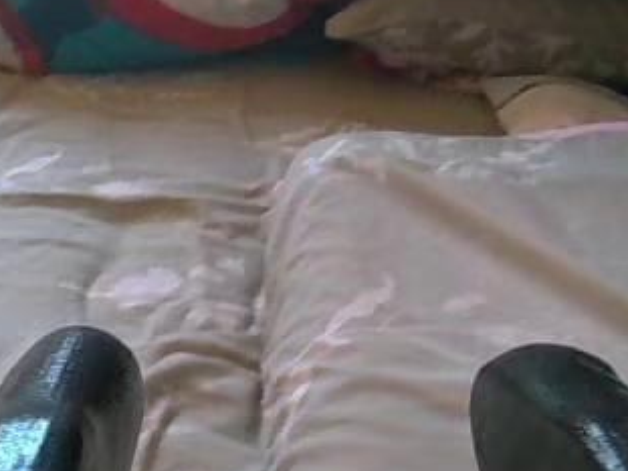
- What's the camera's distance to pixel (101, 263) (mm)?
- 728 mm.
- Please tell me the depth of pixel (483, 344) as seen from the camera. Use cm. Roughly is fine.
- 50 cm.
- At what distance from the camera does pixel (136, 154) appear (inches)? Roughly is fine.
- 35 in.
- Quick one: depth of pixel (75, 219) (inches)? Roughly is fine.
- 31 in.
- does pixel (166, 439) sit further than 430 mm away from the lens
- Yes.
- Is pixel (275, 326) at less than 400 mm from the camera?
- No.
